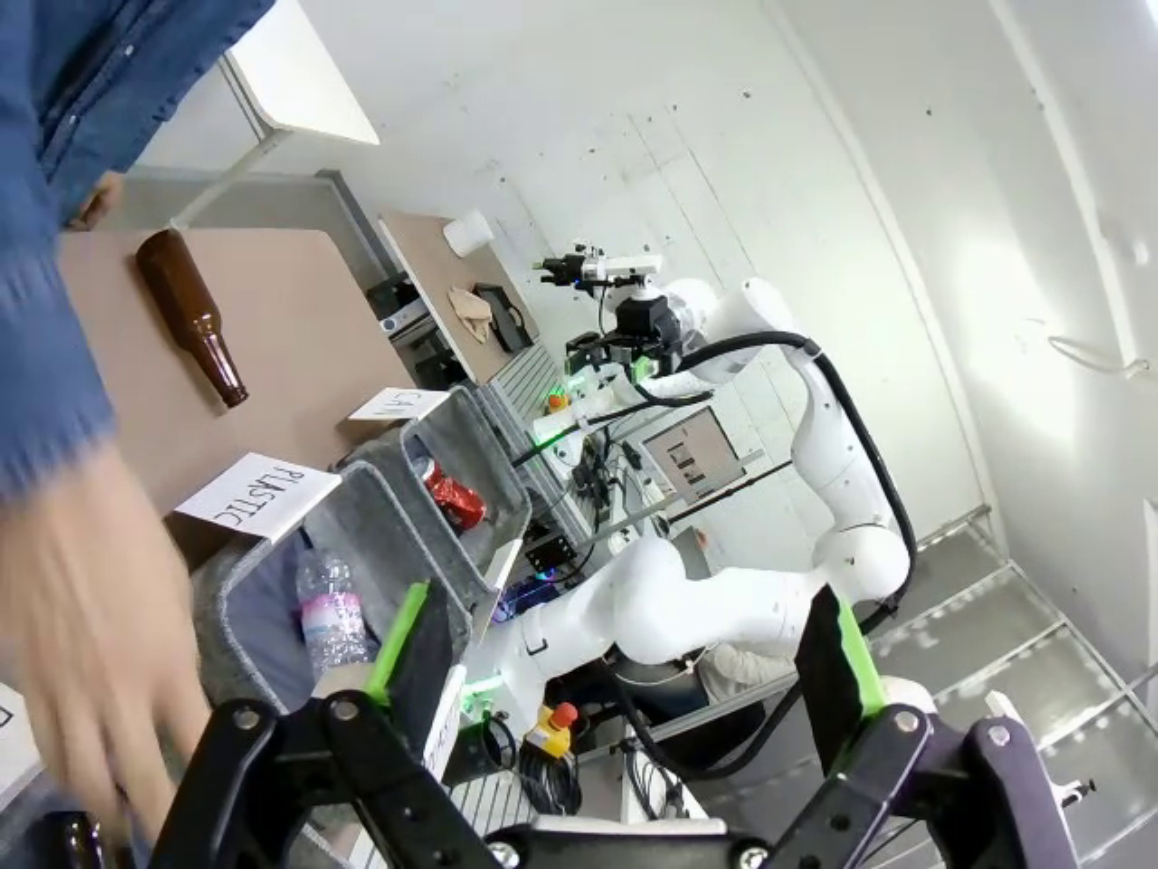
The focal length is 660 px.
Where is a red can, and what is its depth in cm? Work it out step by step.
Pixel: (460, 502)
Endpoints: (430, 458), (475, 526)
Apparent size = √((475 − 430)² + (526 − 458)²) = 82 px
Real size ≈ 11.5 cm
Depth = focal length × real size / apparent size = 660 × 11.5 / 82 = 92.6 cm
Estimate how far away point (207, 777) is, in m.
0.08
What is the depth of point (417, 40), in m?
2.87
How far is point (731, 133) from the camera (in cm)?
297.5
